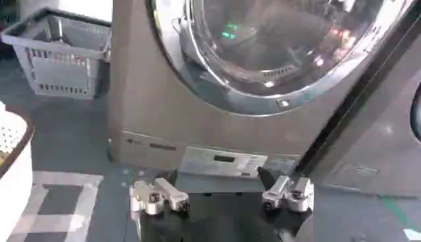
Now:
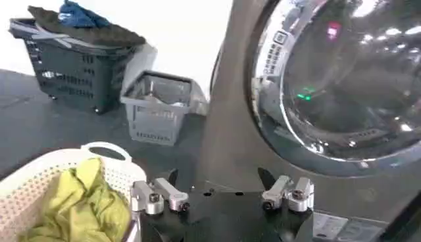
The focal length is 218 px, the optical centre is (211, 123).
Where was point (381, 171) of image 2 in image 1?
[296, 105]
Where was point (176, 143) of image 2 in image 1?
[96, 96]
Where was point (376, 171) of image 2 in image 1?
[293, 106]
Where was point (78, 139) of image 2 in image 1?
out of view
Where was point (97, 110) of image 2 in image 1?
out of view
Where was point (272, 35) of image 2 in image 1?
out of view
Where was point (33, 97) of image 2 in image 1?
out of view
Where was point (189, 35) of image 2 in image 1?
out of view
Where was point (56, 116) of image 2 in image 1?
out of view
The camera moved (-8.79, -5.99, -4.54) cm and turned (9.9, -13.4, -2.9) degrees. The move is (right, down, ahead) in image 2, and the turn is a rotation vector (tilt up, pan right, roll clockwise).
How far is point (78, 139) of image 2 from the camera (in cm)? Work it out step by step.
Match in image 1: out of view, so can't triangulate
Estimated depth ≈ 90.4 cm
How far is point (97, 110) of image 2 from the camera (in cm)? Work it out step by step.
Match in image 1: out of view, so can't triangulate
Estimated depth ≈ 109.3 cm
